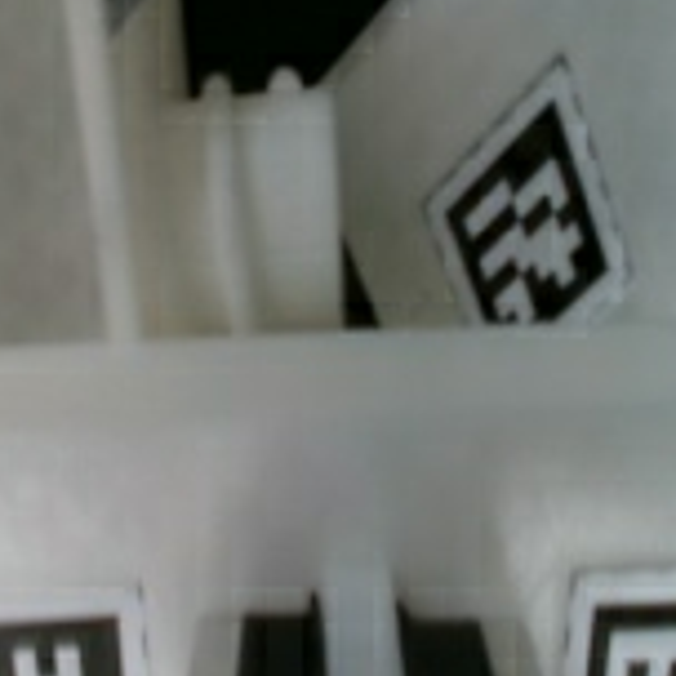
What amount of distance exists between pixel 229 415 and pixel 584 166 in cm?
7.3

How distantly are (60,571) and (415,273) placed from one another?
0.221 ft

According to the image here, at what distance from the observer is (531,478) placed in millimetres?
71

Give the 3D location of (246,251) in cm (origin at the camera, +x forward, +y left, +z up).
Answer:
(9.0, 1.2, 0.6)

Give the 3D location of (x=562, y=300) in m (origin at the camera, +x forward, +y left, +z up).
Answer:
(0.122, -0.038, 0.004)

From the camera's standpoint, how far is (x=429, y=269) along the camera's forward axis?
0.395ft

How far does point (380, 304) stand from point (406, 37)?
0.084ft

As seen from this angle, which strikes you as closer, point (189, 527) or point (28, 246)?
point (189, 527)

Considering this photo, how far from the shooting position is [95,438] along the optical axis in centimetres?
6.7

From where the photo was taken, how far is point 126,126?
0.09 metres

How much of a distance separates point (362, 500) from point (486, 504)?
0.01m

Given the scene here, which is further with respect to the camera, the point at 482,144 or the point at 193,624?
the point at 482,144

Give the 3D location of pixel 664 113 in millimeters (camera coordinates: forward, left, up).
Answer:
(115, -52, 20)

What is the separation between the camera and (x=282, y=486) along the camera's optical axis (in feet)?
0.23

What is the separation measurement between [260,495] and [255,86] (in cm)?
6.4

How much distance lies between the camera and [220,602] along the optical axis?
0.07m

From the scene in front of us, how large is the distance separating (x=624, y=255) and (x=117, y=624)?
3.49 inches

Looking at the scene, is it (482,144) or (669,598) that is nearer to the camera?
(669,598)

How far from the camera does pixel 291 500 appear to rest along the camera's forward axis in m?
0.07

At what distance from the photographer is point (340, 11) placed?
4.78 inches

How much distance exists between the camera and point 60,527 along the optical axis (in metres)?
0.07
